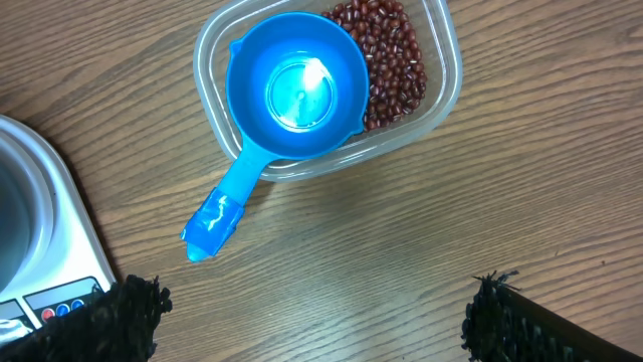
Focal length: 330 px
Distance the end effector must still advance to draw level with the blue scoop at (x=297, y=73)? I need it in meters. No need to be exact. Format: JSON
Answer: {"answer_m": 0.16}
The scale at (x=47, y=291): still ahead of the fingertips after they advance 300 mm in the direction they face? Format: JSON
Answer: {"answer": false}
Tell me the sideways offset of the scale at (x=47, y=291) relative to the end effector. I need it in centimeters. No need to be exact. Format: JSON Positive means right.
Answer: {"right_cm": -23}
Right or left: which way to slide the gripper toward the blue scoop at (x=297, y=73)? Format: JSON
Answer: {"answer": "left"}
